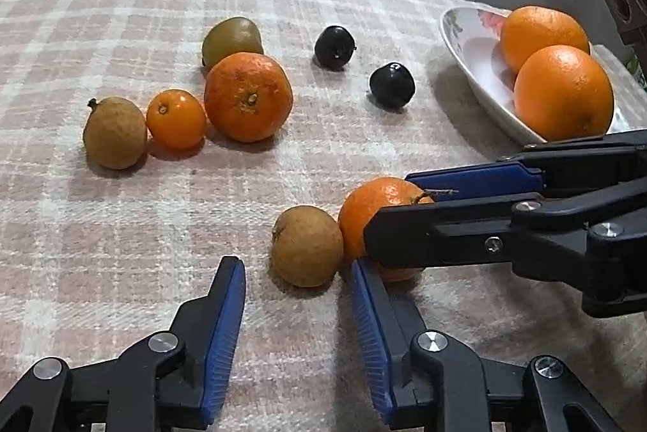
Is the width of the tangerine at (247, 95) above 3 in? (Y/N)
N
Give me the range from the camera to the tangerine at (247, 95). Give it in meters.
~0.157 m
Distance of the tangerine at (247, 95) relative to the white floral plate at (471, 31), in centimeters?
~20.3 cm
